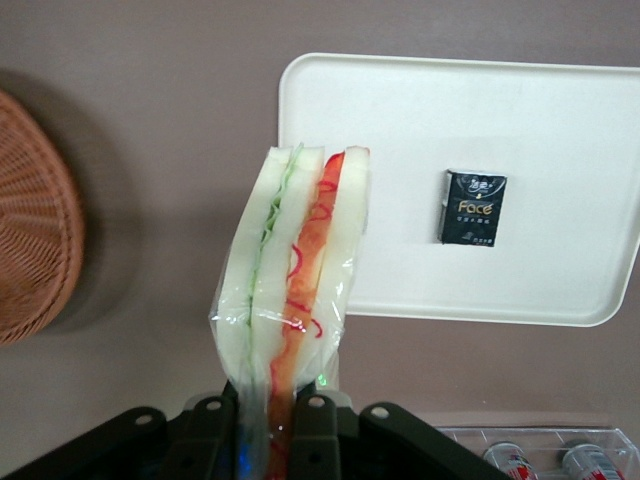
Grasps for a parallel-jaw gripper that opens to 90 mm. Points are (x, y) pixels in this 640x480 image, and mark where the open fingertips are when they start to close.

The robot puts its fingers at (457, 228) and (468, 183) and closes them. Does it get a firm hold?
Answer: No

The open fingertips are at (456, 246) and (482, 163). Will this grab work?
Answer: Yes

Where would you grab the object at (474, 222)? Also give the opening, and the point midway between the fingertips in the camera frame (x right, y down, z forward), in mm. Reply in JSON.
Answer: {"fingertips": [[431, 203], [503, 209]], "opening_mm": 75, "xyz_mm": [150, -40, 401]}

